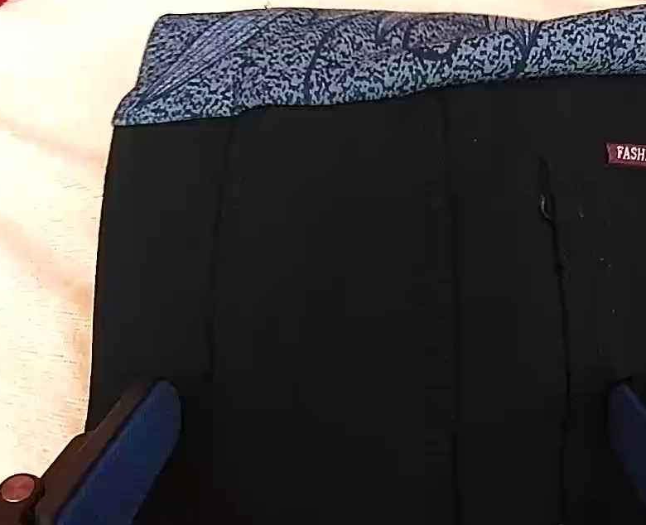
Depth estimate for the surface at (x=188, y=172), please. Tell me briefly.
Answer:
The distance from the camera to the surface at (x=188, y=172) is 6.0 inches.
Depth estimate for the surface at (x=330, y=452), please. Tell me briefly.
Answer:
The distance from the camera to the surface at (x=330, y=452) is 4.9 inches.
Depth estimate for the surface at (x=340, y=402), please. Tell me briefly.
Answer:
The distance from the camera to the surface at (x=340, y=402) is 5.0 inches.
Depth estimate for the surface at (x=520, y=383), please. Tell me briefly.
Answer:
The distance from the camera to the surface at (x=520, y=383) is 4.7 inches.
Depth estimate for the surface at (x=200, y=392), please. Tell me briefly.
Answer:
The distance from the camera to the surface at (x=200, y=392) is 5.3 inches.
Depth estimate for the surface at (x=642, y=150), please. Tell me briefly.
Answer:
The distance from the camera to the surface at (x=642, y=150) is 5.1 inches.
